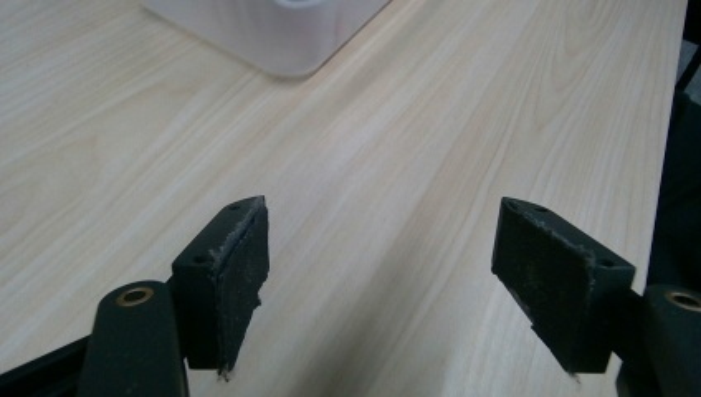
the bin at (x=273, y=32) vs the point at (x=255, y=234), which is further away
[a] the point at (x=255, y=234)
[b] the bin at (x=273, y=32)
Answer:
b
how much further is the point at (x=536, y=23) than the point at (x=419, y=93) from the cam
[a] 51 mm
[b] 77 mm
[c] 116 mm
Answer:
a
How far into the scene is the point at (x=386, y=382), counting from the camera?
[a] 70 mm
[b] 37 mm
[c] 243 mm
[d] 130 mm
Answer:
d
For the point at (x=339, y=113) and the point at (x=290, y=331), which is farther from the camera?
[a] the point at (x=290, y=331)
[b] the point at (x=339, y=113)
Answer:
b
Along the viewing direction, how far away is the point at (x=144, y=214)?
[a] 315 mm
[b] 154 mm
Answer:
b
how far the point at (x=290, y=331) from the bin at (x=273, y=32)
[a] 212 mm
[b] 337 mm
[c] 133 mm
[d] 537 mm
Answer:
c
